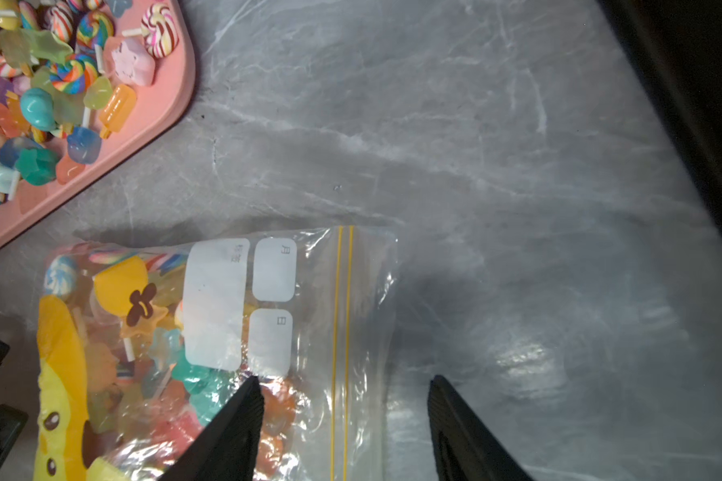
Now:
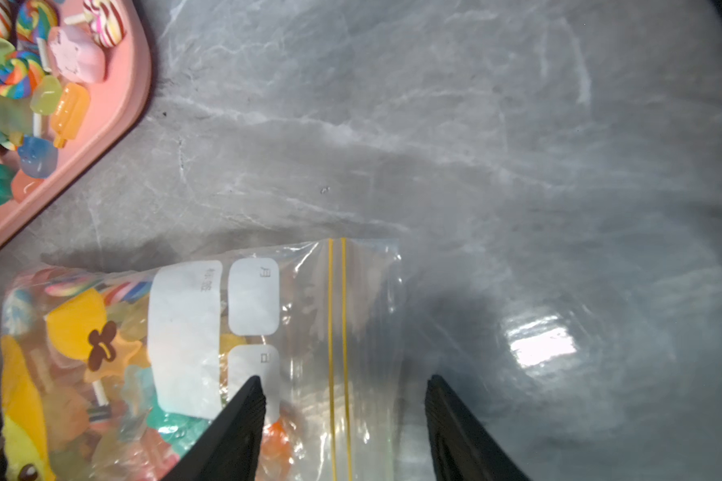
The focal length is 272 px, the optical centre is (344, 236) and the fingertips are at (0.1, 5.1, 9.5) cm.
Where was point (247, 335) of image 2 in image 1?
[267, 300]
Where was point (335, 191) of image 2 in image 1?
[346, 189]
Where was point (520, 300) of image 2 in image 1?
[490, 283]
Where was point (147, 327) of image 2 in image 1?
[182, 291]
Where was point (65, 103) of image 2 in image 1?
[114, 100]
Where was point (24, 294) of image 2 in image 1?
[67, 260]
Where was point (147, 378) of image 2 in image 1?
[173, 338]
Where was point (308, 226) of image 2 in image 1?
[321, 217]
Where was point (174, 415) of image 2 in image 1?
[198, 367]
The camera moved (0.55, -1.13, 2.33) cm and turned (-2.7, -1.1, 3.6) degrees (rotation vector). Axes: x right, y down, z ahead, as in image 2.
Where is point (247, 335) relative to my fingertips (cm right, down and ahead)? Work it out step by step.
Match in image 1: (267, 300)
Lens distortion: small
Corrected for the turn = (267, 300) rotated by (2.7, 1.1, -3.6) degrees = (277, 291)
Parallax in y = 291 − 335 = -44 px
Pixels from centre = 291 − 236 = 55 px
Depth = (focal length × move down − pixels from centre × move ahead) ÷ parallax = (272 × (-1.13) − 55 × 2.33) ÷ (-44) = (-307.36 − 128.15) ÷ (-44) = -435.51 ÷ (-44) = 9.9 cm
Right of the camera ≈ -3.6 cm
Down from the camera ≈ 3.4 cm
Offset = (right, down, depth) − fingertips = (-3.6, 3.4, 9.9) − (0.1, 5.1, 9.5) = (-3.7, -1.7, 0.4) cm
Between the fingers? maybe
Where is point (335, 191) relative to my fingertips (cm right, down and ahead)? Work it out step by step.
Match in image 1: (346, 189)
Lens distortion: small
Corrected for the turn = (346, 189) rotated by (2.7, 1.1, -3.6) degrees = (348, 175)
Parallax in y = 175 − 191 = -16 px
Pixels from centre = 175 − 236 = -61 px
Depth = (focal length × move down − pixels from centre × move ahead) ÷ parallax = (272 × (-1.13) − (-61) × 2.33) ÷ (-16) = (-307.36 − (-142.13)) ÷ (-16) = -165.23 ÷ (-16) = 10.3 cm
Right of the camera = (x − centre x) × depth ÷ focal length = (335 − 344) × 10.3 ÷ 272 = -0.3 cm
Down from the camera = (y − centre y) × depth ÷ focal length = (191 − 236) × 10.3 ÷ 272 = -1.7 cm
Offset = (right, down, depth) − fingertips = (-0.3, -1.7, 10.3) − (0.1, 5.1, 9.5) = (-0.4, -6.8, 0.8) cm
Between the fingers? no
